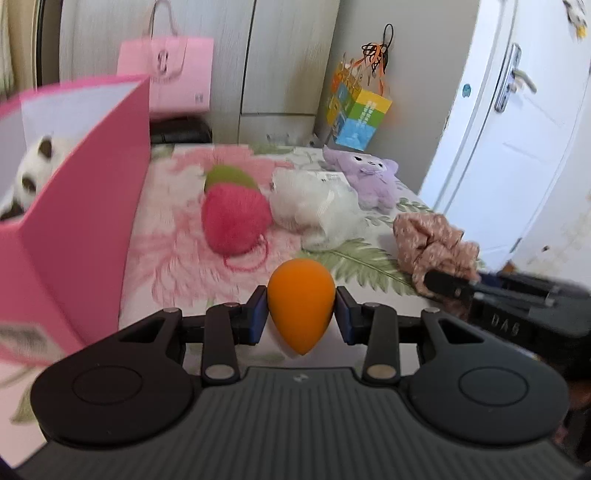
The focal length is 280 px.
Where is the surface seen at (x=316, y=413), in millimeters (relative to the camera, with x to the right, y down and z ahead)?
(4, 38, 48)

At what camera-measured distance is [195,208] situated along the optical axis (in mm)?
251

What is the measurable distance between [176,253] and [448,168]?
71.0 centimetres

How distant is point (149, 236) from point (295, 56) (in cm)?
100.0

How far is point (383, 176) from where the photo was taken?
1.038 ft

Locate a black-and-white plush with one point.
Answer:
(33,174)

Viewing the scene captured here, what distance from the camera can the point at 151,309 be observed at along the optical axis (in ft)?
0.52

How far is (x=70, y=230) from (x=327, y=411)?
0.12 metres

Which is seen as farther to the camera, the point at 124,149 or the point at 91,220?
the point at 124,149

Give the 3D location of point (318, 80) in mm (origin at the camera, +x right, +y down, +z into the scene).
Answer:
(86, -627, 1043)

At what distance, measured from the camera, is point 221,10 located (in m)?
0.69

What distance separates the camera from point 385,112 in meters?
0.72

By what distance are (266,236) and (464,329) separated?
0.603 ft

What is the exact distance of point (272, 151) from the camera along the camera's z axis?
0.38 m

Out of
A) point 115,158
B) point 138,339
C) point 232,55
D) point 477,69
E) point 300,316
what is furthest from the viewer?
point 232,55

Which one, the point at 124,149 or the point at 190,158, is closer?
the point at 124,149

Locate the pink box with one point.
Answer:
(85, 207)

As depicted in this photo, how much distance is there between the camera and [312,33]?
88.9cm

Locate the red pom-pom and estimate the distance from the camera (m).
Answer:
[235, 222], 0.199 m

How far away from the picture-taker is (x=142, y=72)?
2.098ft

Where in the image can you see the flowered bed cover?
[177, 236]
